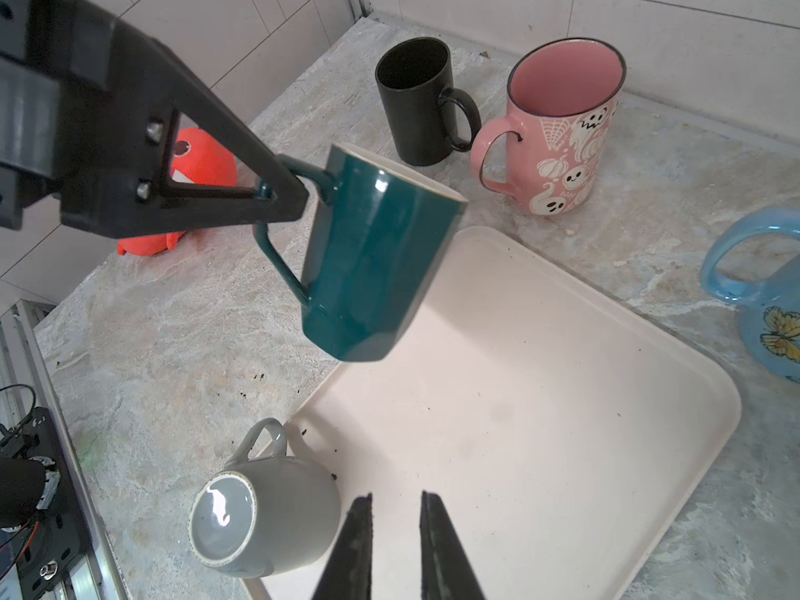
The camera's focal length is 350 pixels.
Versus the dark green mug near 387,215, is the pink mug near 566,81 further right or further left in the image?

Right.

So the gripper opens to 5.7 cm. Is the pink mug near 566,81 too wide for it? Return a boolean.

True

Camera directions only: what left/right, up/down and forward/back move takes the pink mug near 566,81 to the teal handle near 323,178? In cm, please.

Left by 19.1 cm, down by 12.5 cm, back by 12.8 cm.

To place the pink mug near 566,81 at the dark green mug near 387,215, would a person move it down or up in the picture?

Down.

